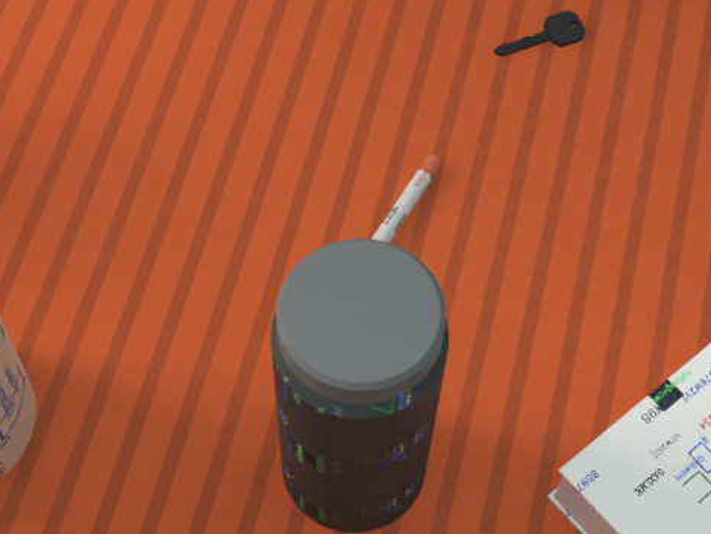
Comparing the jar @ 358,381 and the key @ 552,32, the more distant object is the key.
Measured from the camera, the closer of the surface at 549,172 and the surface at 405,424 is the surface at 405,424.
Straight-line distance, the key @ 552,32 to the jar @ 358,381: 31.5 cm.
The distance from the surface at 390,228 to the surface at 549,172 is 8.6 cm.
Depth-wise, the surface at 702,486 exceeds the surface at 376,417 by 9.4 cm.
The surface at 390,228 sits 63.5 cm from the camera.
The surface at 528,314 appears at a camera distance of 62.4 cm.
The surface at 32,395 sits 58.7 cm from the camera.
